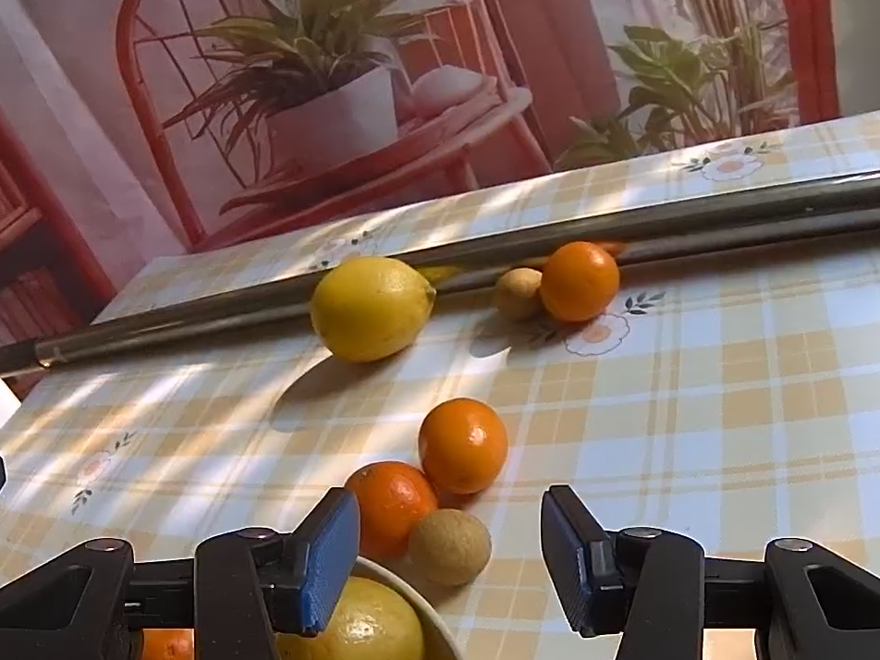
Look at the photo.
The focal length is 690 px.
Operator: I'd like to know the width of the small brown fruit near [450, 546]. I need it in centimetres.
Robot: 2.7 cm.
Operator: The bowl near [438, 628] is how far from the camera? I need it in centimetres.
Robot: 18.8 cm.
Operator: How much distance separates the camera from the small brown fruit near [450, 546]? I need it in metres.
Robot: 0.221 m.
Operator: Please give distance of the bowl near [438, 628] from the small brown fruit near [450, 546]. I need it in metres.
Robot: 0.037 m.
